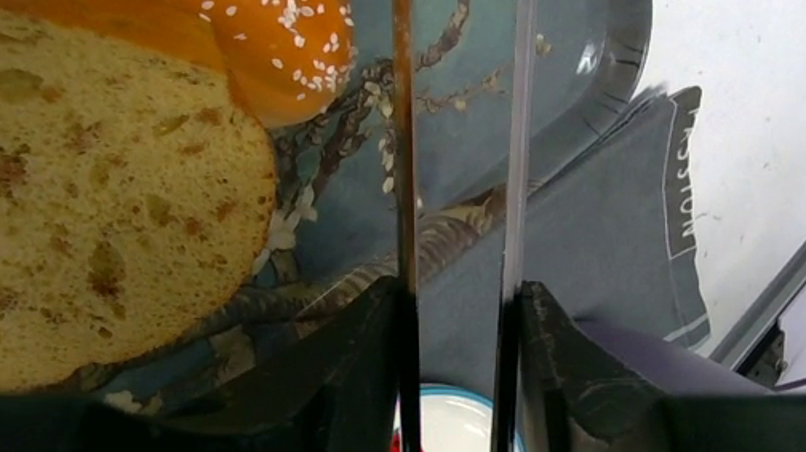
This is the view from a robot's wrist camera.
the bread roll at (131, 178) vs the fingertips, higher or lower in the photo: higher
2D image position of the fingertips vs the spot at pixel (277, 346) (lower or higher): higher
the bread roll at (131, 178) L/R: left
